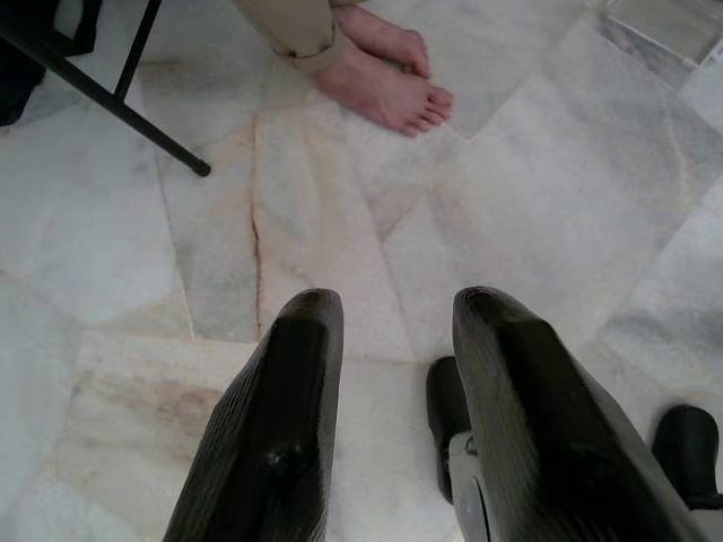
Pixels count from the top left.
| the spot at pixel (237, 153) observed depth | 77.2cm |
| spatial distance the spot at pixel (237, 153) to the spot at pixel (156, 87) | 22.3cm |
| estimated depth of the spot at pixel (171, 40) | 85.5cm |
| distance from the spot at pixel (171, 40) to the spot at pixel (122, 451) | 72.5cm |
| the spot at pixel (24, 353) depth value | 73.7cm |
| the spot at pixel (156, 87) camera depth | 83.2cm |
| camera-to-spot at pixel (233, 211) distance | 74.8cm |
